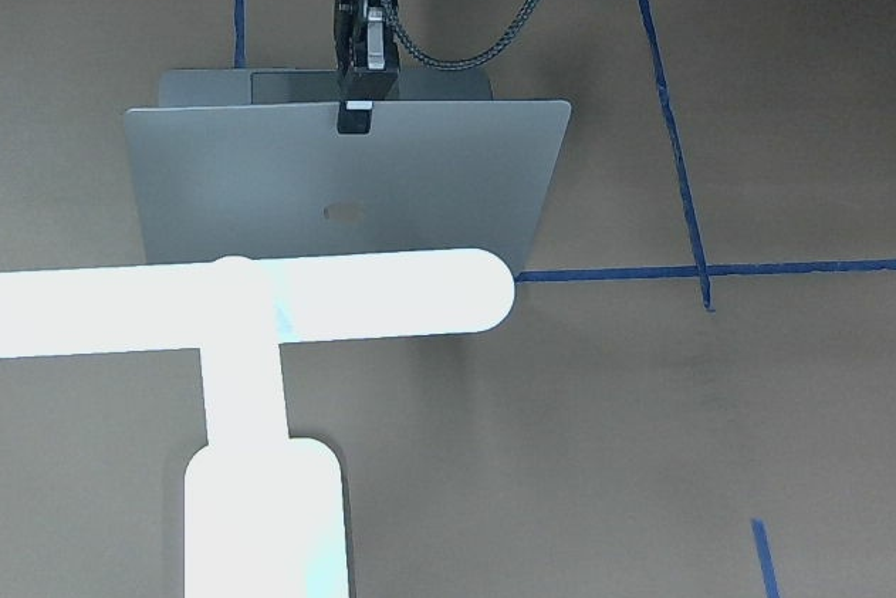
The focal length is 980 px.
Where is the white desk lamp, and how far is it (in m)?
(266, 577), 0.425 m
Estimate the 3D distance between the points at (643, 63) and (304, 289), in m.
0.590
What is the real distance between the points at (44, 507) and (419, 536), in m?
0.290
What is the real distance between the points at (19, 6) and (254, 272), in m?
0.568
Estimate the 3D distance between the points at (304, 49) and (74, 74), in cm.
21.7
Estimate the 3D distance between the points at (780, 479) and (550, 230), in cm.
26.7
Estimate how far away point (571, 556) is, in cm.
75.6
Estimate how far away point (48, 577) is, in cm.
73.8
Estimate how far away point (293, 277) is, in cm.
48.1
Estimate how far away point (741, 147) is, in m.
0.914
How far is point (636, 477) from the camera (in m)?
0.783
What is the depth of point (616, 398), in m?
0.810
